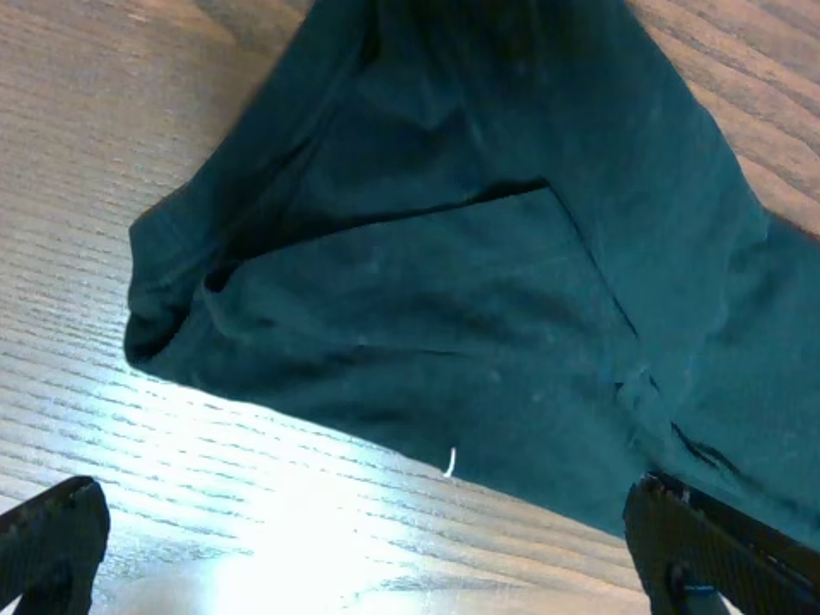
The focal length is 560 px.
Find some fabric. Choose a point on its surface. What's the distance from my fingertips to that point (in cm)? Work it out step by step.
Where the fingertips would meet: pixel (363, 505), depth ~ 9.5 cm
Fabric: pixel (468, 262), depth ~ 21.0 cm
Ahead = object depth - fingertip depth = 21.0 - 9.5 = 11.5 cm
Right of the fingertips ~ 3.9 cm
Down from the fingertips ~ -5.1 cm
Distance = sqrt(ahead**2 + right**2 + down**2) = sqrt(11.5**2 + 3.9**2 + (-5.1)**2) = 13.2 cm
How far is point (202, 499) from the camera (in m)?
0.22
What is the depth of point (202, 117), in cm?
18.7
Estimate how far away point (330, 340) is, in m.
0.21
